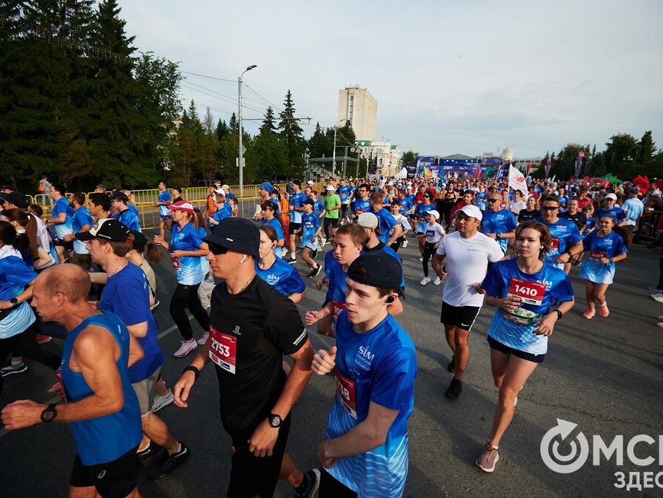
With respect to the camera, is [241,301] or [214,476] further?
[214,476]

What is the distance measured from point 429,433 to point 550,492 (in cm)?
108

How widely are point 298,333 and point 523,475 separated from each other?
2749 millimetres

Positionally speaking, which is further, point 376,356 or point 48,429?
point 48,429

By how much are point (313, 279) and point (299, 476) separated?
6.37 meters

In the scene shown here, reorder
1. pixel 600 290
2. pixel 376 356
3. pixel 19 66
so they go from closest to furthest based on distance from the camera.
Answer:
pixel 376 356 < pixel 600 290 < pixel 19 66

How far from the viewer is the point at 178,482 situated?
2.94 metres

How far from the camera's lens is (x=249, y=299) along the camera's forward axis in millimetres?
2056

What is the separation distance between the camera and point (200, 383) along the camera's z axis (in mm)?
4354

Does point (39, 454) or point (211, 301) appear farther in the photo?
point (39, 454)

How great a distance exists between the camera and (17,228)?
15.9ft

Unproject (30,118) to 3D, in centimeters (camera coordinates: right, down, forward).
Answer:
(-2313, -1001, 2496)

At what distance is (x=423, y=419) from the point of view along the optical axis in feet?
12.7

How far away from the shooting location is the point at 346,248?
3236 mm

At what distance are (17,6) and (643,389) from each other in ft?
130

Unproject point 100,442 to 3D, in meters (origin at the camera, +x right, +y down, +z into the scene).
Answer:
(-1.42, 1.19, 2.02)

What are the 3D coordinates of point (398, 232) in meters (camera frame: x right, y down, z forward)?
(1.33, -0.34, 6.89)

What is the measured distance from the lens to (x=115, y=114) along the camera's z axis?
3096 centimetres

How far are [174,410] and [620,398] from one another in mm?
5480

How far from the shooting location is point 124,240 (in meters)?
2.94

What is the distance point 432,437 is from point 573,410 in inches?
73.1

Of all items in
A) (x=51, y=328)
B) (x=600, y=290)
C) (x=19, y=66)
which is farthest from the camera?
(x=19, y=66)

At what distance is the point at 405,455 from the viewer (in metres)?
1.99
